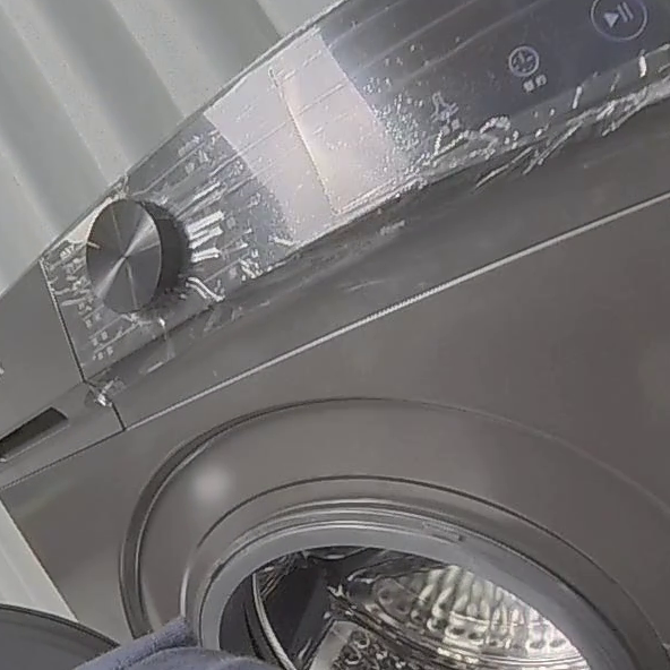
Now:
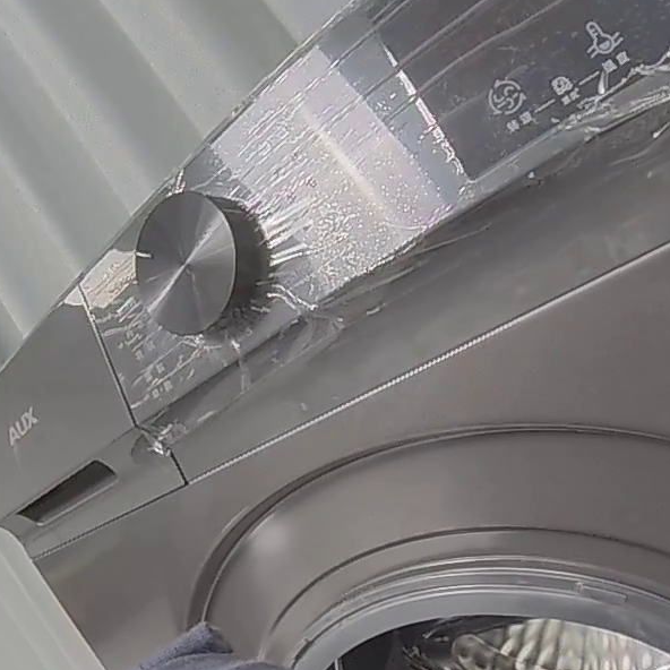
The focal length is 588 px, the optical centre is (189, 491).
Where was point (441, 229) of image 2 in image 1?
[317, 245]
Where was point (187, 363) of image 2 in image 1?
[125, 333]
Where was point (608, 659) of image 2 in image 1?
[499, 609]
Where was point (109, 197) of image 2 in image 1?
[79, 150]
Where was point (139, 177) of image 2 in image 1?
[110, 133]
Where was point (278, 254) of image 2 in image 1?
[197, 253]
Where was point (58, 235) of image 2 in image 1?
[27, 184]
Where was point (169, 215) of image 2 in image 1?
[113, 216]
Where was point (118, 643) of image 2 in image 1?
[68, 567]
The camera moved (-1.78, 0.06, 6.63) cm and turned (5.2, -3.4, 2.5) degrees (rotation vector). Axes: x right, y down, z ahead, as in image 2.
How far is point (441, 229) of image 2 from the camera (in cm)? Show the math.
Match in image 1: (317, 245)
Lens distortion: too large to triangulate
Depth by eye ≈ 17.4 cm
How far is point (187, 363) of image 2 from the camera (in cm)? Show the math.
Match in image 1: (125, 333)
Lens distortion: small
Corrected for the turn = (125, 333) rotated by (-5.2, 3.4, -2.5) degrees = (156, 392)
Disparity in x = 156 - 187 = -31 px
Pixels from centre = 156 - 189 = -33 px
Depth = (focal length × move right - pixels from centre × move ahead) / disparity = (588 × (-1.78) - (-33) × 6.63) / (-31) = (-1046.64 - (-218.79)) / (-31) = -827.85 / (-31) = 26.7 cm
